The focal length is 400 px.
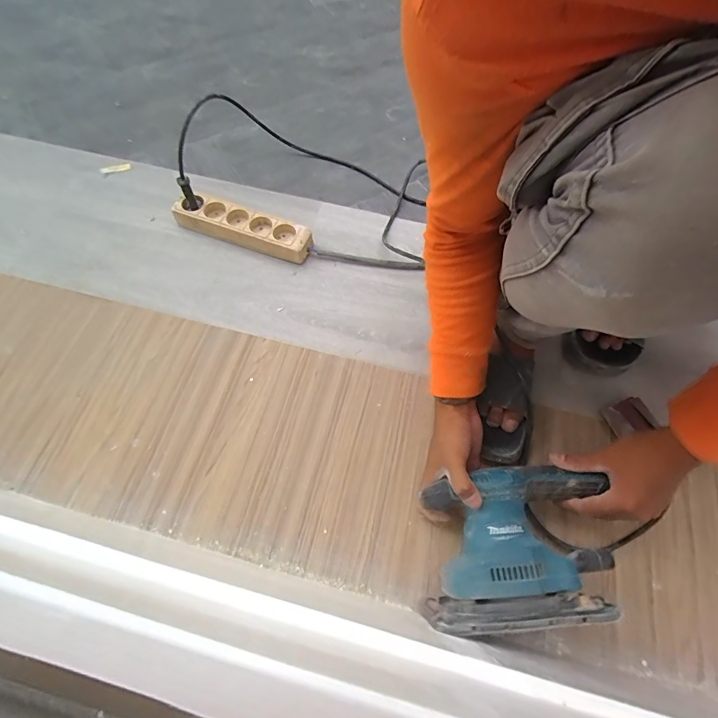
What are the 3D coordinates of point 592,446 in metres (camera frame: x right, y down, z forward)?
(0.342, 0.128, 0.577)

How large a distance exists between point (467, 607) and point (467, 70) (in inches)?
17.52

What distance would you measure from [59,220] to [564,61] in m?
0.828

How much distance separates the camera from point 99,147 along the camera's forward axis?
0.780 meters

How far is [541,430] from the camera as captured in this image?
0.564 meters

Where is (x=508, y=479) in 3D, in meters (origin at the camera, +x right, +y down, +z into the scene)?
(0.168, 0.136, 0.443)

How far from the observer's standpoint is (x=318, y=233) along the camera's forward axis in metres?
0.712

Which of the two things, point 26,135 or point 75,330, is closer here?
point 75,330

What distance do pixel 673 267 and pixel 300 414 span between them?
465mm

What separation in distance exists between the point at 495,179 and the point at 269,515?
0.456 meters

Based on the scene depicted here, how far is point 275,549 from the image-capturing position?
0.493 m

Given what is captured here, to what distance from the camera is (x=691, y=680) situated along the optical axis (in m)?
0.448

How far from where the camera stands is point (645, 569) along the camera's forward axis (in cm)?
49.0

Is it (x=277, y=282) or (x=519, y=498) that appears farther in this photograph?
(x=277, y=282)

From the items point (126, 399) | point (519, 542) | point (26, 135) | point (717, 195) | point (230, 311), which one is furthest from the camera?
point (26, 135)

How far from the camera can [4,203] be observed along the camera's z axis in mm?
728

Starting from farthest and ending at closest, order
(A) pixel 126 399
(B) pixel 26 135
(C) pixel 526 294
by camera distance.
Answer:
(B) pixel 26 135, (A) pixel 126 399, (C) pixel 526 294

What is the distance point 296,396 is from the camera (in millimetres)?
579

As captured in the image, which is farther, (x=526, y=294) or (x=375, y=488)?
(x=375, y=488)

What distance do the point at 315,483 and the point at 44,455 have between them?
14.55 inches

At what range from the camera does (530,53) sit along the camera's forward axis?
20.2cm

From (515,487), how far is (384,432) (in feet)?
0.618

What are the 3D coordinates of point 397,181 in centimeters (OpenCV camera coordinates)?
(7.5, -34.4, 76.5)
